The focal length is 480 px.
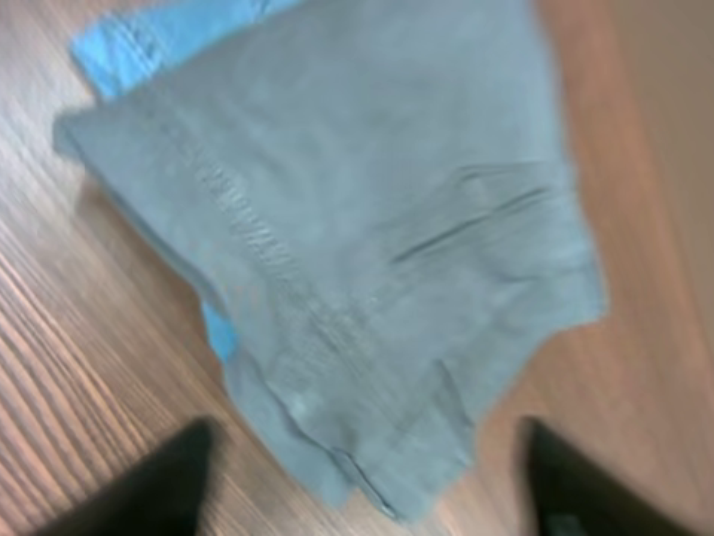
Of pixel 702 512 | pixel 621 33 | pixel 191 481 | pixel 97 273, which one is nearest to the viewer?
pixel 191 481

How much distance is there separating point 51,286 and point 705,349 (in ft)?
2.084

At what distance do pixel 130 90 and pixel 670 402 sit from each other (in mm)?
579

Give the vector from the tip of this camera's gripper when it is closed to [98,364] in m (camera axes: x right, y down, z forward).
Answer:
(-0.139, 0.017, 0.164)

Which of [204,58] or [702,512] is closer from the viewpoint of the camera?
[204,58]

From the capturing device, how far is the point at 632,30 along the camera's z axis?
0.424m

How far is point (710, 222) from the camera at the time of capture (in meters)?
0.461

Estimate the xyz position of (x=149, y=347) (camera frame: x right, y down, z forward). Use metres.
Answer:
(-0.115, 0.044, 0.270)

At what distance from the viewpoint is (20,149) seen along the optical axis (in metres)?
0.239

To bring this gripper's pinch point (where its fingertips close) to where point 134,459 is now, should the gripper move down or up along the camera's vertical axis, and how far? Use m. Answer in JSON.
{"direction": "down", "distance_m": 0.072}

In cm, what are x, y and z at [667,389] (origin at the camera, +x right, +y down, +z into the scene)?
(33.6, 13.1, 50.8)

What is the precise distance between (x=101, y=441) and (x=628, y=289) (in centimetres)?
46.2

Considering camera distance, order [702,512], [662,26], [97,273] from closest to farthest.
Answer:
[97,273], [662,26], [702,512]

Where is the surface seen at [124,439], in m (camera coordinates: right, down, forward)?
(-0.127, 0.094, 0.266)

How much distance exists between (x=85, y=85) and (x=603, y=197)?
42.0 cm

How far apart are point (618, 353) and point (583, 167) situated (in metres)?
0.186

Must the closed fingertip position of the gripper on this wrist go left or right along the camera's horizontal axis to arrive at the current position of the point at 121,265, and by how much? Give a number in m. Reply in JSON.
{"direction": "left", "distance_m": 0.128}

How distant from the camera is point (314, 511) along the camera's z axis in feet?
1.050

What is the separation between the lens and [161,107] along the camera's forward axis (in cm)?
22.3

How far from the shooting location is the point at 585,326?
1.447 ft

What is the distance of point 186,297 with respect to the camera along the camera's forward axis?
10.94 inches

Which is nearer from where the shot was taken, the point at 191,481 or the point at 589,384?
the point at 191,481

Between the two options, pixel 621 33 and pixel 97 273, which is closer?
pixel 97 273

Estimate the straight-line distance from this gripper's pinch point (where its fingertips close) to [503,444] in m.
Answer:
0.346

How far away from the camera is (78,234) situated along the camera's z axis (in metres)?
0.252

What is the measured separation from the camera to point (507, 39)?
280 millimetres

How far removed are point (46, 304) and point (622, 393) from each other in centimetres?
49.1
